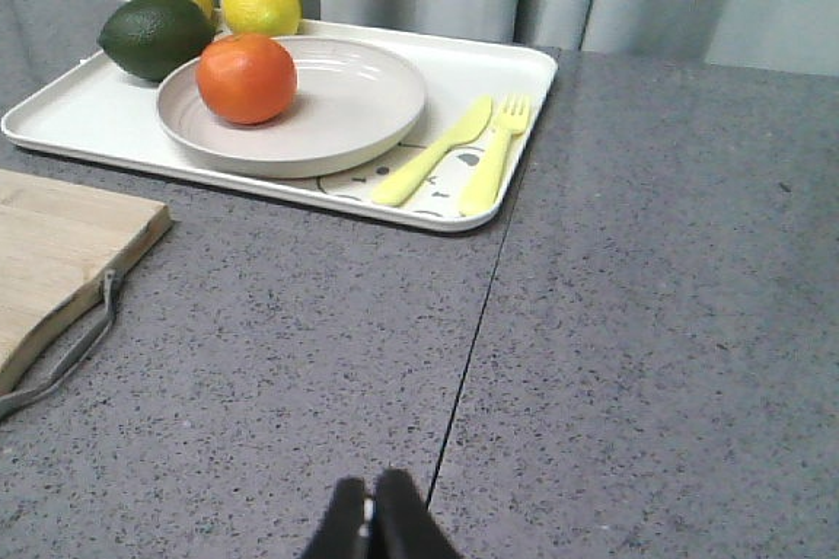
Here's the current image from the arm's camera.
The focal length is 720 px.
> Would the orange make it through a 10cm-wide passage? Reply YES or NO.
YES
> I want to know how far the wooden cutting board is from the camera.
Depth: 41.7cm.
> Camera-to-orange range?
50.3cm.
